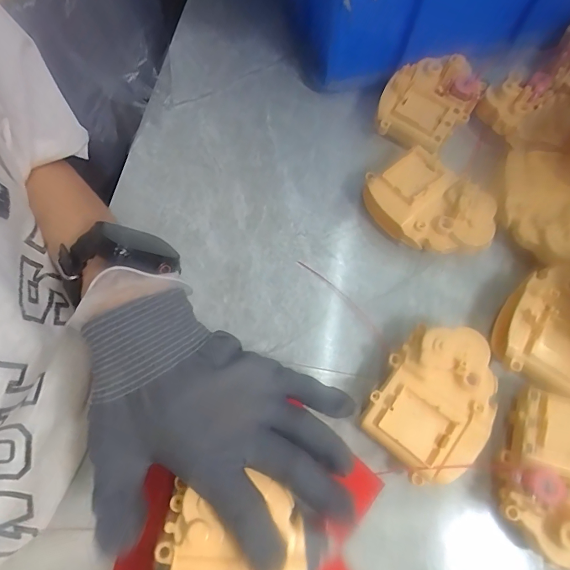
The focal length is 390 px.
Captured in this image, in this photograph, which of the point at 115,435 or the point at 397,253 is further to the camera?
the point at 397,253

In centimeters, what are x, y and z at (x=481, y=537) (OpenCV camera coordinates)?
(13.0, 16.7, 25.5)

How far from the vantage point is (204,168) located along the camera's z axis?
13.68 inches

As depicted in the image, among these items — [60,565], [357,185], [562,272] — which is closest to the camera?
[60,565]

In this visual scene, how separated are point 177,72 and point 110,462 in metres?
0.360

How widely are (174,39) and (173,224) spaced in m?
0.213

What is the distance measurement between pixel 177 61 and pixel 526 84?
1.076ft

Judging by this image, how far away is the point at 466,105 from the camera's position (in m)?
0.344

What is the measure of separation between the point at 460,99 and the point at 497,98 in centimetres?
3.4

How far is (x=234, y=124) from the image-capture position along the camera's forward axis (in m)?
0.364

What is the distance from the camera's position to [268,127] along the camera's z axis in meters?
0.365

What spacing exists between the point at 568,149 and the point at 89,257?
0.361 meters

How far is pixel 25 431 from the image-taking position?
0.260m

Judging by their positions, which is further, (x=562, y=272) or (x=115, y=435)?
(x=562, y=272)

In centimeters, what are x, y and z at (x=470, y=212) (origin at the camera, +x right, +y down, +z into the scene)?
(14.2, -5.6, 29.5)

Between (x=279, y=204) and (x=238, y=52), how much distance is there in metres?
0.176

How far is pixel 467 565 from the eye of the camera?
0.820 ft

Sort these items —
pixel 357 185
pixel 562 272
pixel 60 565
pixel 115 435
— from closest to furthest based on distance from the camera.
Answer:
pixel 115 435, pixel 60 565, pixel 562 272, pixel 357 185

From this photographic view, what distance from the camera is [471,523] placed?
0.845ft

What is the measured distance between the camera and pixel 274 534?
0.188 m

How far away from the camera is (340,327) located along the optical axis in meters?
0.300

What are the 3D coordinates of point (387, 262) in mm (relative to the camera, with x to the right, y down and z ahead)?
(85, -19, 318)

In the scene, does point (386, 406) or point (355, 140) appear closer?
point (386, 406)
